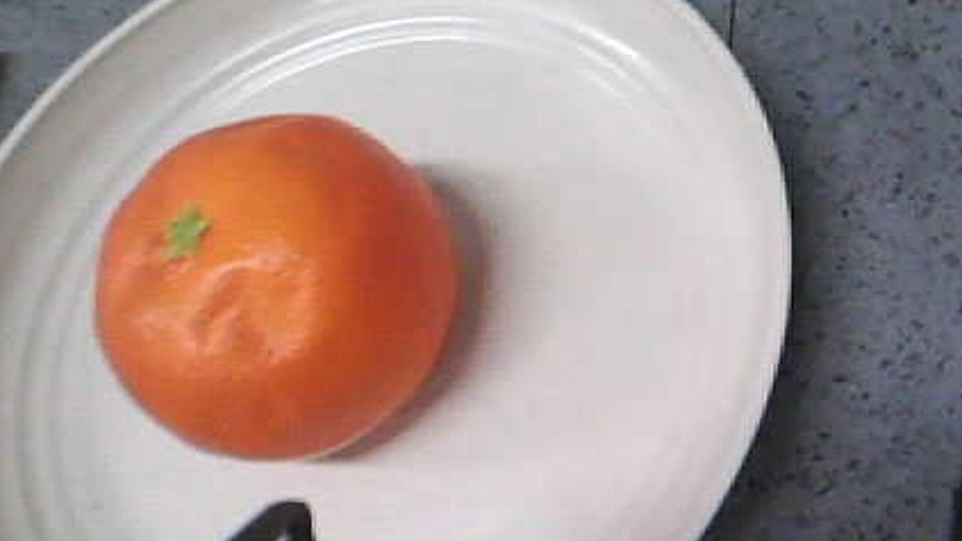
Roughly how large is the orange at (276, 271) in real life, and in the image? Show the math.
True span ~ 6.7 cm
Edges: (276, 117), (276, 458)
Span in the image = 458 - 117 = 341 px
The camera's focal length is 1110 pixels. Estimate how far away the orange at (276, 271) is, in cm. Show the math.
Depth = focal length * true span / span in the image = 1110 * 6.7 / 341 = 21.8 cm
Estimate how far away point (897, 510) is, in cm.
21.7
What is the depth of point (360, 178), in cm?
21.8
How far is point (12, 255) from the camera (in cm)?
27.2
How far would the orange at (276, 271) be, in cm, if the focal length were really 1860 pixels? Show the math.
Depth = focal length * true span / span in the image = 1860 * 6.7 / 341 = 36.5 cm
